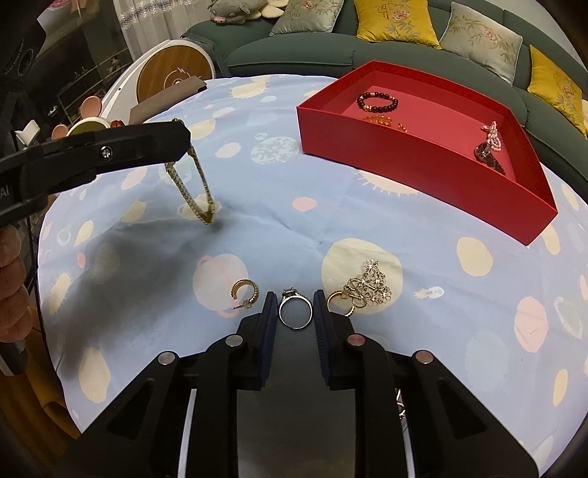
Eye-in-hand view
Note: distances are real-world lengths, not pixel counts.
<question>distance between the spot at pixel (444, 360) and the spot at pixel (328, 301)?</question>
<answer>approximately 0.082 metres</answer>
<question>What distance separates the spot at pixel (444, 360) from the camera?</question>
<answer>approximately 0.096 metres</answer>
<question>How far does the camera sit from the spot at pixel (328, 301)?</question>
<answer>approximately 0.129 metres</answer>
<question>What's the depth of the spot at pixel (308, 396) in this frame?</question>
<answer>approximately 0.100 metres</answer>
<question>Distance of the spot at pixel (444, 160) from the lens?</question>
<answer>approximately 0.130 metres</answer>
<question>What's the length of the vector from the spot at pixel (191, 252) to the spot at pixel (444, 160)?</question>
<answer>approximately 0.201 metres</answer>
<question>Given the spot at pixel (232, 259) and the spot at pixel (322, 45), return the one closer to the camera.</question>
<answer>the spot at pixel (232, 259)</answer>
